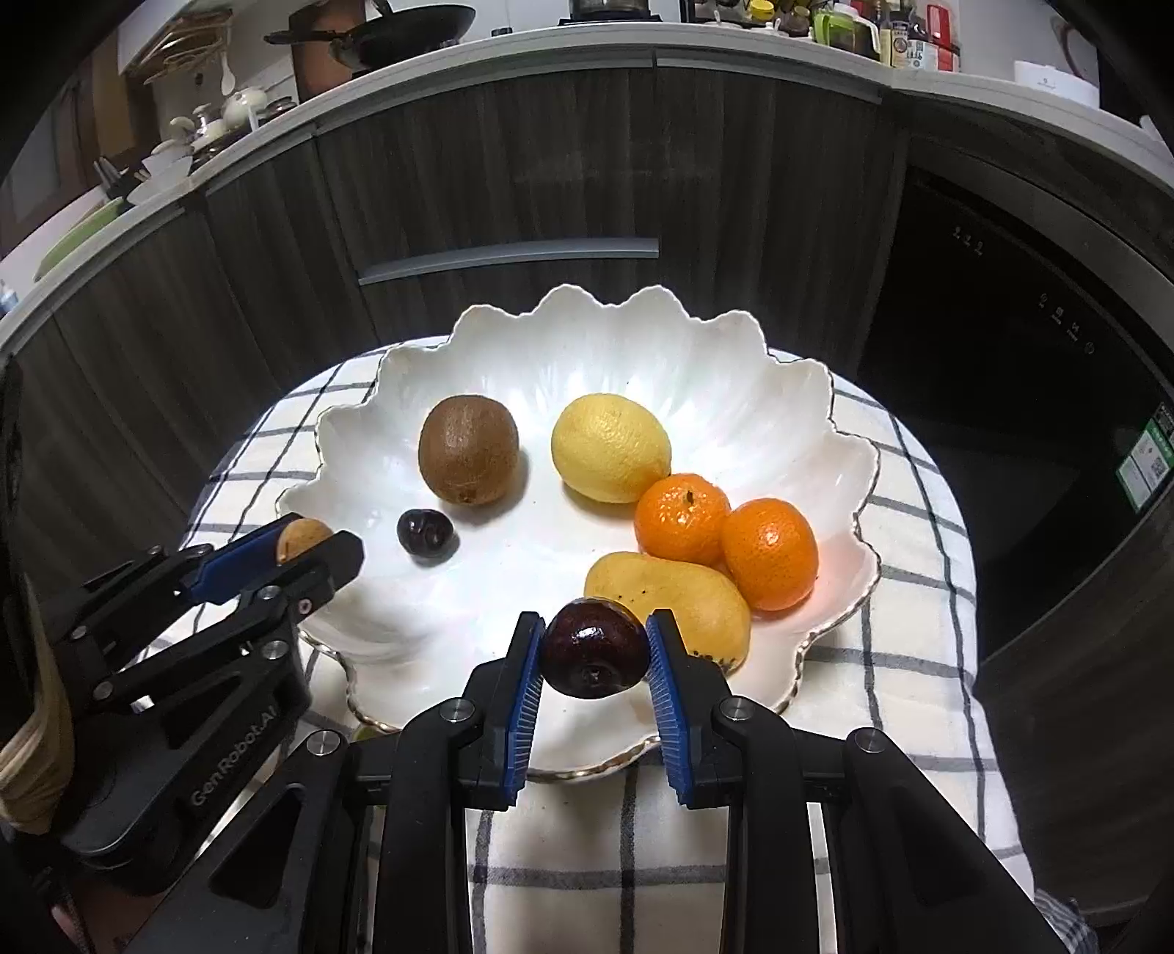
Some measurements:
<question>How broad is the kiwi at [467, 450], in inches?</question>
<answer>2.1 in</answer>
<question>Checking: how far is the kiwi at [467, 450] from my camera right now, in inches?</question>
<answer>8.7 in</answer>
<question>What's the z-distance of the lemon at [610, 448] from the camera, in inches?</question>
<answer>8.3 in</answer>
